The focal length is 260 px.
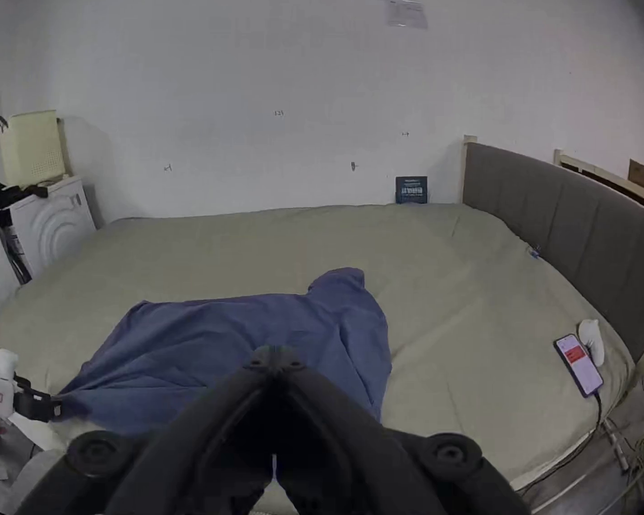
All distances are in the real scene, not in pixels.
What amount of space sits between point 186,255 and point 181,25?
1.174m

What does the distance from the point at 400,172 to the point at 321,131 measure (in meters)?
0.444

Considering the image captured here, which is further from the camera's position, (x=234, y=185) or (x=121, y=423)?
(x=234, y=185)

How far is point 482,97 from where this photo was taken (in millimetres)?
1016

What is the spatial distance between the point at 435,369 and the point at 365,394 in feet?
0.495

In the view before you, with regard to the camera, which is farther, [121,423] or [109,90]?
[109,90]

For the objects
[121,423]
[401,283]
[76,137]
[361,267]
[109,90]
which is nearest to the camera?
[121,423]

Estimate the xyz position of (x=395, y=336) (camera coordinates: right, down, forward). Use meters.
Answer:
(0.150, 0.159, 0.495)

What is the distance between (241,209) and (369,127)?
2.530 feet

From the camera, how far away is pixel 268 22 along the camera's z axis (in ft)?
2.727

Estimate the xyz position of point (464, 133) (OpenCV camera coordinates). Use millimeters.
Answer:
(767, -611, 1112)

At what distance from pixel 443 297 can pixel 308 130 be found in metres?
0.933

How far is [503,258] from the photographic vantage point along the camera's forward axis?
67.6 cm

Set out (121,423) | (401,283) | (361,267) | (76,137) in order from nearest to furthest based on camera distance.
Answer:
(121,423)
(401,283)
(361,267)
(76,137)

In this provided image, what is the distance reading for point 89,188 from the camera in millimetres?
1151

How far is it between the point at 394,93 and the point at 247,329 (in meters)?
1.174

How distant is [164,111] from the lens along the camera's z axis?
99.6cm

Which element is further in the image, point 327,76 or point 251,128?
point 251,128

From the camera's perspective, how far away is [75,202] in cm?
97.0

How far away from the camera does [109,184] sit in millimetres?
1156

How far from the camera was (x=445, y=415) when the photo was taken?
34.1 cm

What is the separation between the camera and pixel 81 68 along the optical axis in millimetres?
759

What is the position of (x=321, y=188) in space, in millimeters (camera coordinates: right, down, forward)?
(4, -341, 1241)
